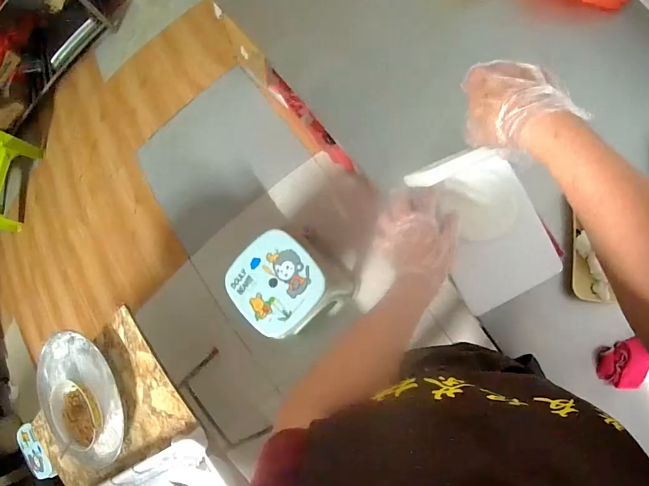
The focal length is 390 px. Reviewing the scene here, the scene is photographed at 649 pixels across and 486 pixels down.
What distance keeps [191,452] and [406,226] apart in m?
0.75

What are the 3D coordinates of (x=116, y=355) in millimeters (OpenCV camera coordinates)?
(-576, 271, 901)

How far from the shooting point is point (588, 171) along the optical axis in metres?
0.21

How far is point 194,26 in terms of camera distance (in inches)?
60.82

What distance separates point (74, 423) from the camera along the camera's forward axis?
0.85 m

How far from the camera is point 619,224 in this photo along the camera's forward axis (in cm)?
19.9

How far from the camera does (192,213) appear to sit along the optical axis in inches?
60.08

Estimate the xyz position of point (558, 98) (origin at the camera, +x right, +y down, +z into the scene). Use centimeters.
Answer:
(16.3, -11.4, 23.0)

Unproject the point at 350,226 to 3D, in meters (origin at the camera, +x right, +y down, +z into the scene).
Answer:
(0.088, -0.057, 1.315)

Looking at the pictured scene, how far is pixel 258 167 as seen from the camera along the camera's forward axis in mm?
1423

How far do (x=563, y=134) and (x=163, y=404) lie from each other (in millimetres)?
987

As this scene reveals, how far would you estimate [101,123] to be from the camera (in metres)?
1.67

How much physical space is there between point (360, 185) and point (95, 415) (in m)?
1.10

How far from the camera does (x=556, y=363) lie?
0.53m

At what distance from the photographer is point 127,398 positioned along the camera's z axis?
34.90 inches

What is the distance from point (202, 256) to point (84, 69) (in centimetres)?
163.2
